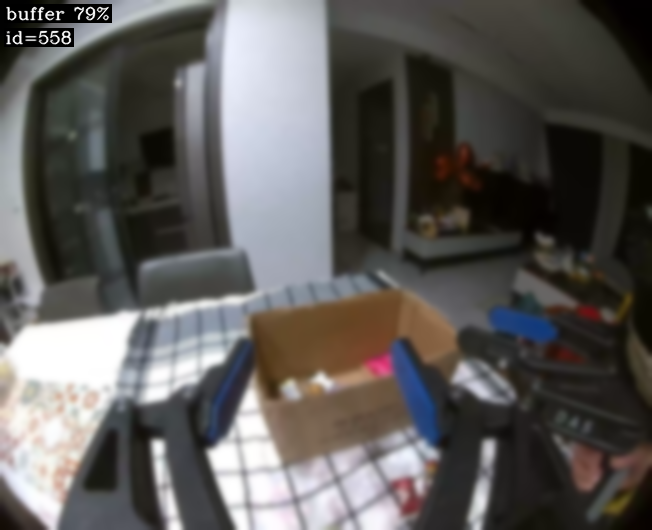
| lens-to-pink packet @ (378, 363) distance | 15.0 inches |
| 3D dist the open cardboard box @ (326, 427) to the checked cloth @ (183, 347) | 14.9 inches |
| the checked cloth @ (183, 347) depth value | 18.1 inches |
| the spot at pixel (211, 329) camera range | 20.5 inches |
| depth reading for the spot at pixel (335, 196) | 134.0 inches |
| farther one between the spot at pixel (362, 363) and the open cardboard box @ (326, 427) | the spot at pixel (362, 363) |
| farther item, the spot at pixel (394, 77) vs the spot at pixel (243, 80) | the spot at pixel (394, 77) |
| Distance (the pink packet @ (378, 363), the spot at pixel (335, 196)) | 129.1 inches |
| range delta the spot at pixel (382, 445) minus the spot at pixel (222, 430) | 8.3 inches |
